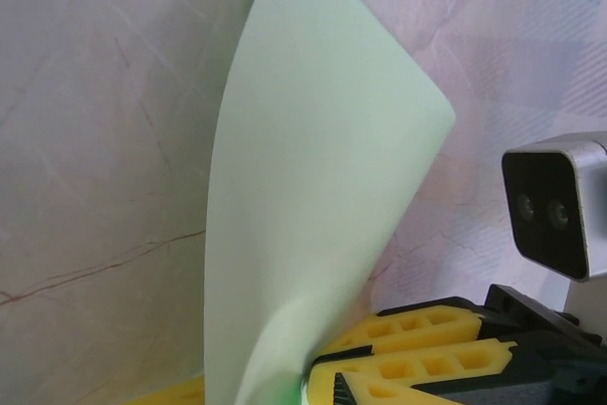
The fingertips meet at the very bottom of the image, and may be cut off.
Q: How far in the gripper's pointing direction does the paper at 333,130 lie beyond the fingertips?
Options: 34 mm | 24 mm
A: 34 mm
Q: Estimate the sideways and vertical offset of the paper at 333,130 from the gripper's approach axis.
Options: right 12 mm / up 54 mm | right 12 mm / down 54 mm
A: right 12 mm / up 54 mm
